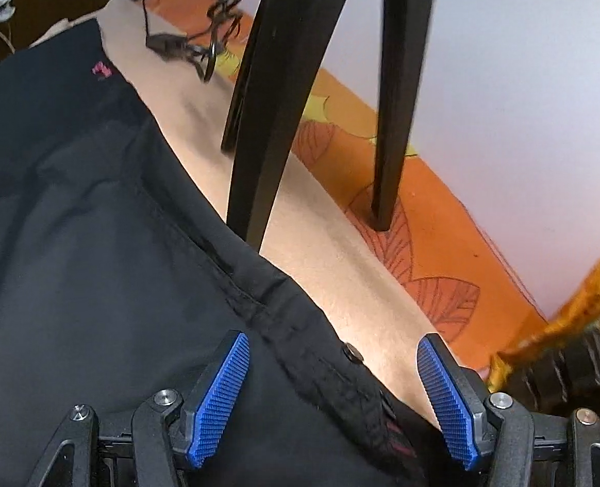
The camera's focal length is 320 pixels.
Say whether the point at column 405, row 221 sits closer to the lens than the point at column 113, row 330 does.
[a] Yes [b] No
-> [b]
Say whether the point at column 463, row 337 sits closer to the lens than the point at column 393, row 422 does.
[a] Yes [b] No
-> [b]
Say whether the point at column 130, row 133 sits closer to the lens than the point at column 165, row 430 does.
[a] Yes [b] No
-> [b]
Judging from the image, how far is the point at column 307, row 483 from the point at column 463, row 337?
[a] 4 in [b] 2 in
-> [a]
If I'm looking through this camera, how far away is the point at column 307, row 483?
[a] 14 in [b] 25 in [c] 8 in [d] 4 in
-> [d]
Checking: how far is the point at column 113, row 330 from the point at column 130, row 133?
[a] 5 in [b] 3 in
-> [a]
